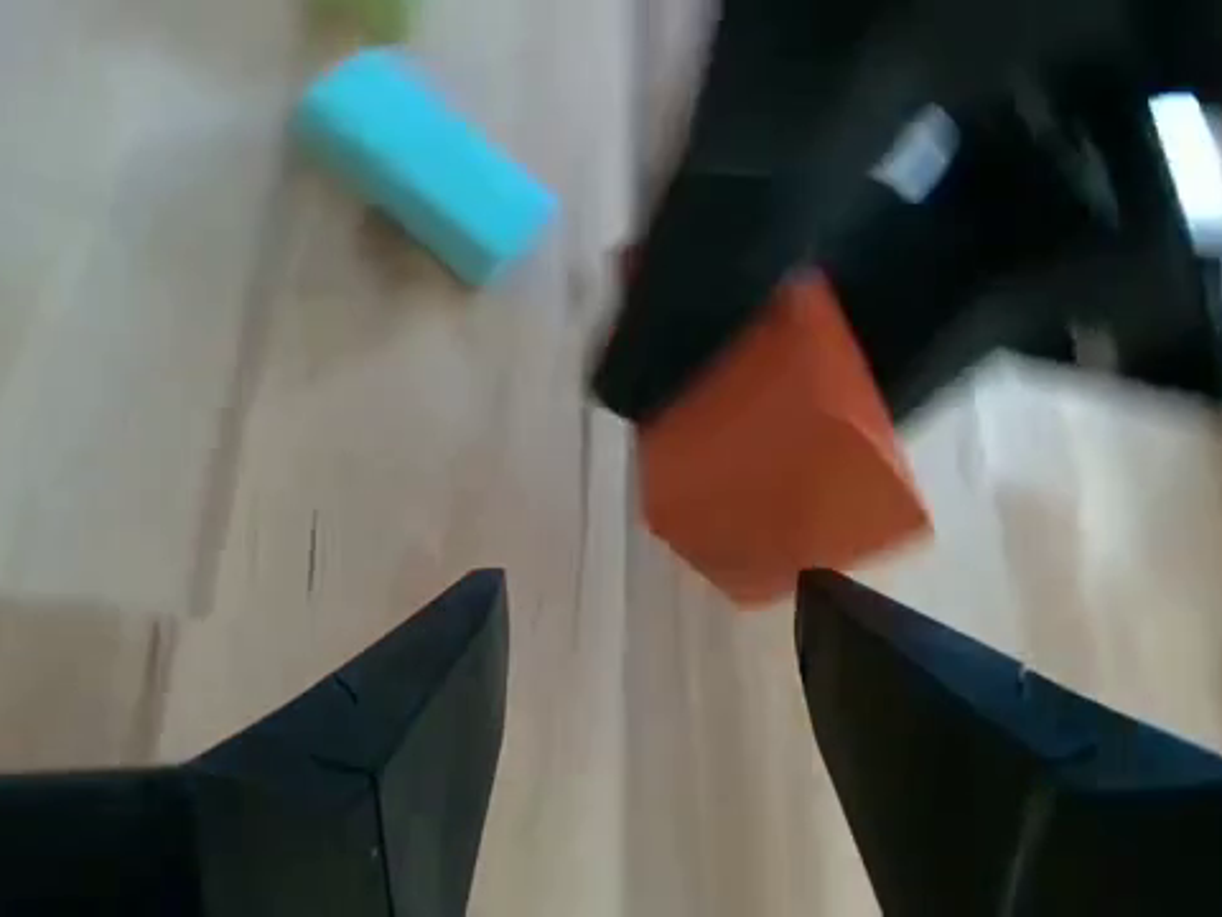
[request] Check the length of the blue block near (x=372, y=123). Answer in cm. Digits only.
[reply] 6.2
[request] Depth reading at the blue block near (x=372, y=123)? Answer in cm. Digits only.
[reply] 19.5
